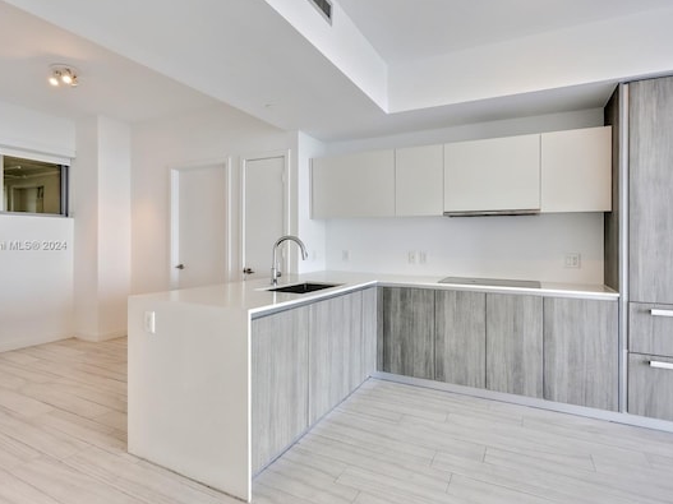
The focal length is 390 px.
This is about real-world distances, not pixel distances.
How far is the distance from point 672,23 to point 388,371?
3.07m

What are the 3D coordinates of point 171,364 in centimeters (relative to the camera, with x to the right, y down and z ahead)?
(-88, 60, 202)

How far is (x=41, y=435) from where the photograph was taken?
7.66 ft

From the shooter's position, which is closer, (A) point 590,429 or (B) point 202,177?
(A) point 590,429

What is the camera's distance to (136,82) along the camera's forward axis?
347cm

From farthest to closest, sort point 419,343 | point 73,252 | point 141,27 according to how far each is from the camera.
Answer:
point 73,252 → point 419,343 → point 141,27

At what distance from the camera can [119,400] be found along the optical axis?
2.89m

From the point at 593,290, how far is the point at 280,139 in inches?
116

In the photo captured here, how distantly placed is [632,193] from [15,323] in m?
5.84

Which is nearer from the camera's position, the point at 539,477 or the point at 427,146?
the point at 539,477

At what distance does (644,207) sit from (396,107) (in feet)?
6.08

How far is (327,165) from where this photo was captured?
12.7 feet

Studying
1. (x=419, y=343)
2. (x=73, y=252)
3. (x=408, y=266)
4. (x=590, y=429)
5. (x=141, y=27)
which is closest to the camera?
(x=141, y=27)

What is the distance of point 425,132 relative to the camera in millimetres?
3805

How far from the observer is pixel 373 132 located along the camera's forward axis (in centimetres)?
386

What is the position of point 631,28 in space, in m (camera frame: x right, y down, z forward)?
(1.89, -1.44, 2.61)

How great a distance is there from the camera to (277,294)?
2.38 meters

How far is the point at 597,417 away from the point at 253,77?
10.8ft

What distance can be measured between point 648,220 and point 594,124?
101cm

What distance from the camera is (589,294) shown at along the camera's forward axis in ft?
9.14

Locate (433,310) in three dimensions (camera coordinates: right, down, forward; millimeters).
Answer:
(773, 472, 3207)

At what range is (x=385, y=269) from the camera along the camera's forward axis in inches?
158

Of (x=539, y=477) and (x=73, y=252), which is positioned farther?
(x=73, y=252)
